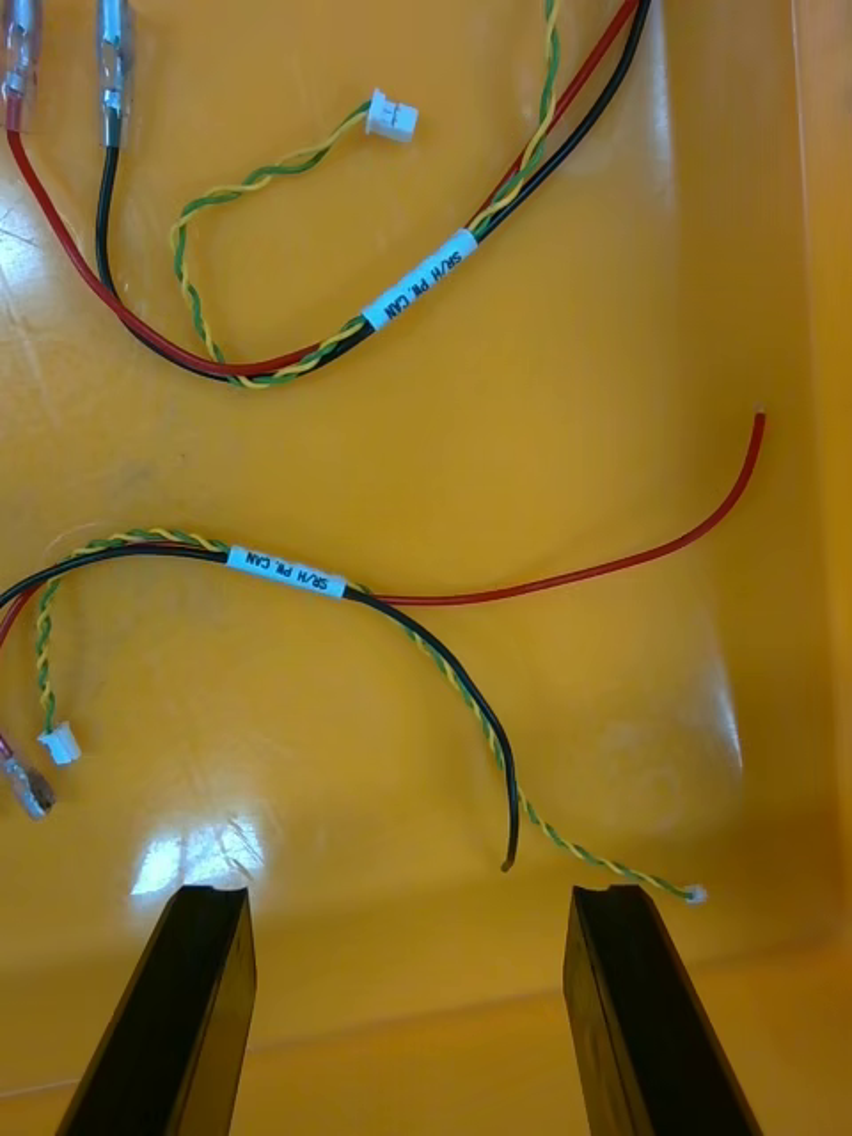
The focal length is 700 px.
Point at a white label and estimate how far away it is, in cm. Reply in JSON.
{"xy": [433, 270], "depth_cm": 12.5}
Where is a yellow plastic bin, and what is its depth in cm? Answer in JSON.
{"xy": [620, 352], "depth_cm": 13.6}
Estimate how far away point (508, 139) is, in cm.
12.4
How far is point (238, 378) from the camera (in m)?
0.131
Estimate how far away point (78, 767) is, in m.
0.162
